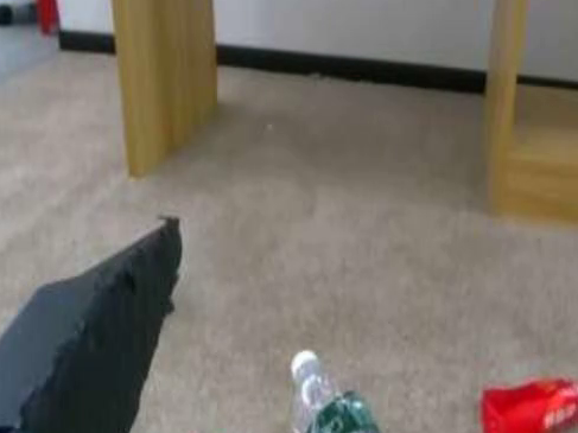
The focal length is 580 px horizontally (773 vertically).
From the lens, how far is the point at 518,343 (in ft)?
2.336

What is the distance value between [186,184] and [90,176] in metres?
0.182

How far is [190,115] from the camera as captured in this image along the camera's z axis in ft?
4.269

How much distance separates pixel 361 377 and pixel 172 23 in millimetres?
736

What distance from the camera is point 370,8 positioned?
1.532 meters

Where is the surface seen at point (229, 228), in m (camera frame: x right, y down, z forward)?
(-0.095, 0.016, 0.962)

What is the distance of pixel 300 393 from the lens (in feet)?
2.045

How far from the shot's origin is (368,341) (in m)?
0.729

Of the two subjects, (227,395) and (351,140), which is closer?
(227,395)

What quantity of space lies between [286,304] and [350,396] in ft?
0.772

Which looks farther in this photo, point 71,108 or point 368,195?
point 71,108

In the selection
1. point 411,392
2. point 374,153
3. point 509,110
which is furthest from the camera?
point 374,153

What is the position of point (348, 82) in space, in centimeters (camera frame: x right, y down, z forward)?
(16.3, -27.2, 156.8)

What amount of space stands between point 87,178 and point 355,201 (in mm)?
494

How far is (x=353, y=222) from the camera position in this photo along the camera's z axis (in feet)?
3.178

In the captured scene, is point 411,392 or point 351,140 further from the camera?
point 351,140

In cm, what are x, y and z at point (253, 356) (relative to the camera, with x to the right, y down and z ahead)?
(-4.2, 13.0, 71.4)

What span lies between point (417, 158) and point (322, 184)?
0.728 ft

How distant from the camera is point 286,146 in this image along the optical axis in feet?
4.032

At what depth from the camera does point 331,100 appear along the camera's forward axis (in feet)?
4.798

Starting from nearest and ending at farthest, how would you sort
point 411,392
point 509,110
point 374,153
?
point 411,392 < point 509,110 < point 374,153

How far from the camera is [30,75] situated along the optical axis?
1608 millimetres

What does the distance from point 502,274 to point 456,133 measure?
19.73 inches
